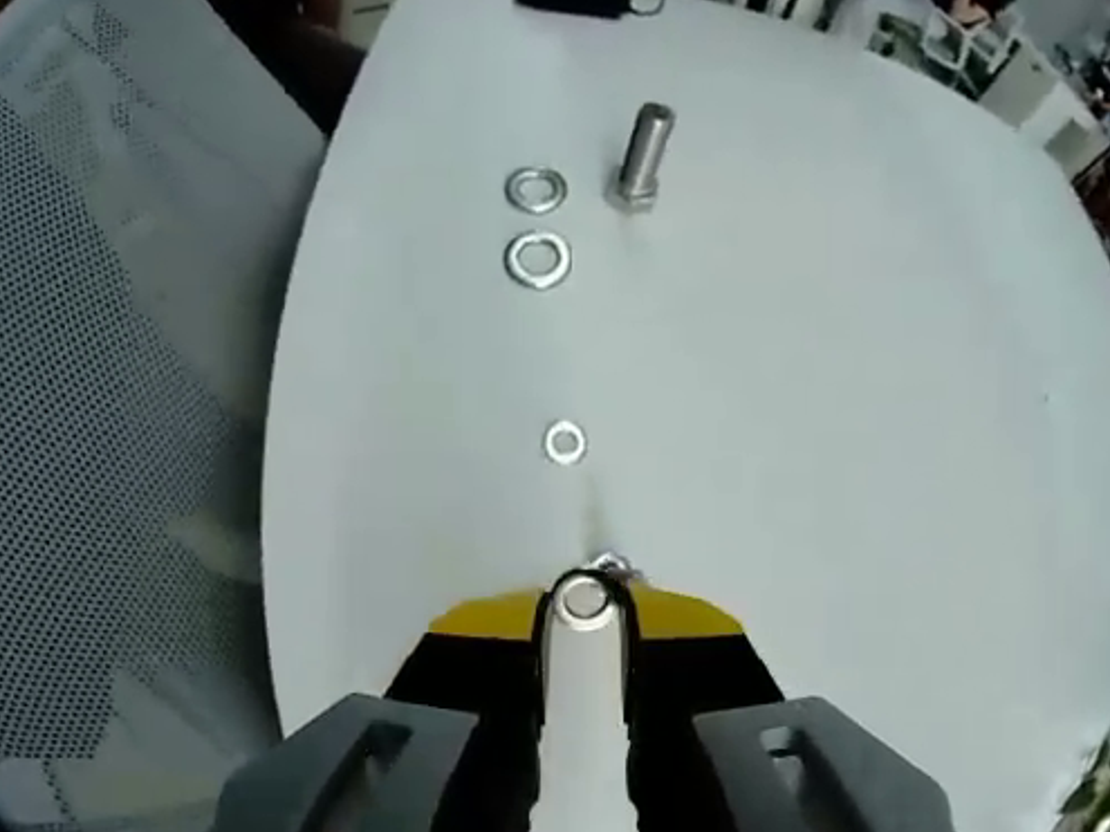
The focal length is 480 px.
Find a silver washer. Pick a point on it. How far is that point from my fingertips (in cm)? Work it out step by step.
Where the fingertips would meet: pixel (606, 572), depth ≈ 12.8 cm
Silver washer: pixel (528, 178), depth ≈ 26.7 cm
Forward = object depth - fingertip depth = 26.7 - 12.8 = 13.9 cm
Right of the fingertips ≈ -3.5 cm
Down from the fingertips ≈ -17.6 cm
Straight-line distance = √(forward² + right² + down²) = √(13.9² + (-3.5)² + (-17.6)²) = 22.7 cm
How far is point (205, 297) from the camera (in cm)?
19.4
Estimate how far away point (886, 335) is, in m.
0.258
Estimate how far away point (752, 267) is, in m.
0.261
